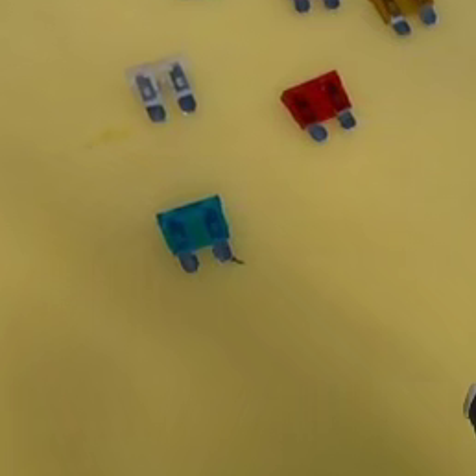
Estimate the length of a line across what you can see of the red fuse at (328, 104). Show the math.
Physical span ≈ 1.7 cm
Opposite edges: (295, 119), (347, 96)
Span in pixels = sqrt((347 - 295)^2 + (119 - 96)^2) = 57 px
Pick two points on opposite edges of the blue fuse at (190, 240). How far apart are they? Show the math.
Physical span ≈ 1.7 cm
Opposite edges: (168, 248), (227, 229)
Span in pixels = sqrt((227 - 168)^2 + (248 - 229)^2) = 62 px
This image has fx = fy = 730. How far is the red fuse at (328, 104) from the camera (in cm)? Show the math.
Depth = focal length * physical span / span in pixels = 730 * 1.7 / 57 = 21.8 cm
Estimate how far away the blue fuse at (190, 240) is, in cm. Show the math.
Depth = focal length * physical span / span in pixels = 730 * 1.7 / 62 = 20.0 cm
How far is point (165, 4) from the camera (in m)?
0.230
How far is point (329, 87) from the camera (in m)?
0.214
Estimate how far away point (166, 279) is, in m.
0.200
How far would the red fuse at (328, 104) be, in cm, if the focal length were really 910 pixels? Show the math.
Depth = focal length * physical span / span in pixels = 910 * 1.7 / 57 = 27.1 cm
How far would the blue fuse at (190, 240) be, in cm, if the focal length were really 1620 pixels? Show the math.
Depth = focal length * physical span / span in pixels = 1620 * 1.7 / 62 = 44.4 cm
